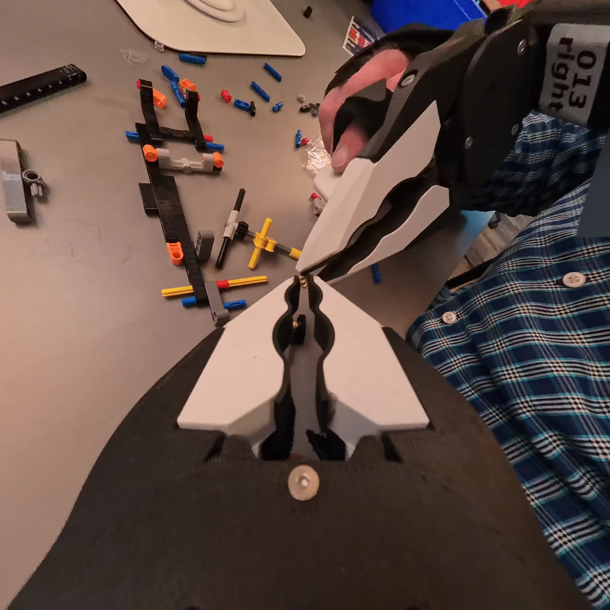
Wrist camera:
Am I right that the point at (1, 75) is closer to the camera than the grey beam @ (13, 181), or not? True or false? false
